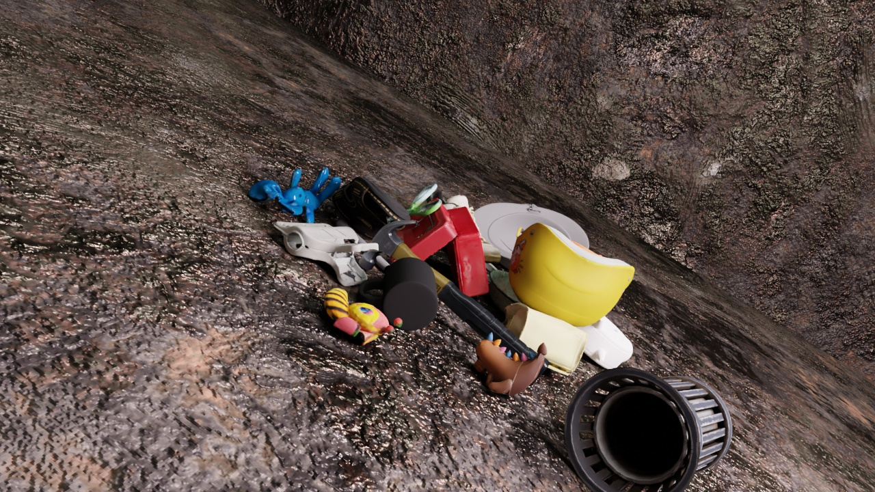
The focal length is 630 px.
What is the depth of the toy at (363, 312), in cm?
80.7
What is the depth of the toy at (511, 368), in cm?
86.9
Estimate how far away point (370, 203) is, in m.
1.059
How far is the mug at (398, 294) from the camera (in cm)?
90.8
